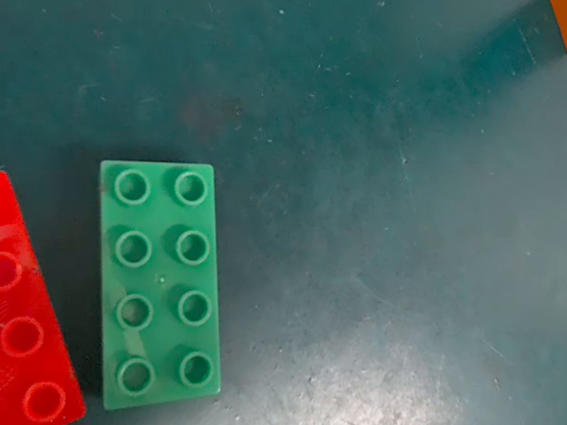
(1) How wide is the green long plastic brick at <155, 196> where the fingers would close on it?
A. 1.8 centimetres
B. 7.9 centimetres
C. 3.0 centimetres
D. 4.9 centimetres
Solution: C.
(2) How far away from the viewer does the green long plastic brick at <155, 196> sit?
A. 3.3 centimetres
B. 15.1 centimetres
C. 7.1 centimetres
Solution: B.
